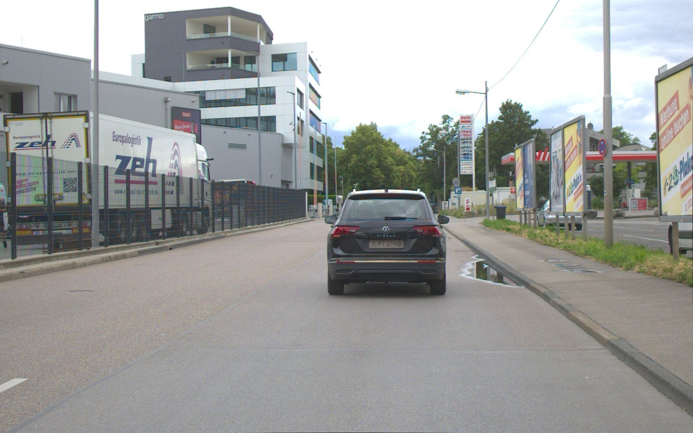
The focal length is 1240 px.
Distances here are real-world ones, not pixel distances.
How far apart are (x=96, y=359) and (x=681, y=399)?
210 inches

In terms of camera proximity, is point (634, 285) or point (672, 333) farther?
point (634, 285)

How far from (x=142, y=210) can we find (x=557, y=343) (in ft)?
76.0

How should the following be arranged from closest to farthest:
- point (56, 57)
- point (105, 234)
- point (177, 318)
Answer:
point (177, 318) < point (105, 234) < point (56, 57)

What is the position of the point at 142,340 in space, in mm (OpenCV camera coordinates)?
(-2130, 1337, 13024)

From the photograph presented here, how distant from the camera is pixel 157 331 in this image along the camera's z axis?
1398 cm

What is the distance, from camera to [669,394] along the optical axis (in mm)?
9584

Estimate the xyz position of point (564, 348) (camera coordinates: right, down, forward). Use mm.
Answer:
(2232, 1368, 12527)

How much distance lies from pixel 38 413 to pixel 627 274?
15.0m

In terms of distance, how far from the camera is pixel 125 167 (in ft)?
127

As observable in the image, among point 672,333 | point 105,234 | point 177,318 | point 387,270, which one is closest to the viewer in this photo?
point 672,333

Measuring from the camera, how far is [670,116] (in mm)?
23481

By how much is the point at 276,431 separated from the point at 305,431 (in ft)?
0.70

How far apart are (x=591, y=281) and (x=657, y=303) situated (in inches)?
171

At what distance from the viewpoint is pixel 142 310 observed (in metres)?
16.4

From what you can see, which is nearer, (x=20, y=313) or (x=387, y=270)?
(x=20, y=313)

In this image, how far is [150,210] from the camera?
3574 centimetres

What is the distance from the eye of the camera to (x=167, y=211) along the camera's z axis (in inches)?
1497

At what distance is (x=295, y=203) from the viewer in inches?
3090

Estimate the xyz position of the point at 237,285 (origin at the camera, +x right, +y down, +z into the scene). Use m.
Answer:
(-1.83, 1.26, 21.22)

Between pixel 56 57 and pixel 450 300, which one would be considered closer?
pixel 450 300

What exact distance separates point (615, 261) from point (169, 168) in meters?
21.8

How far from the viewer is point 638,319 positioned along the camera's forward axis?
1416 centimetres
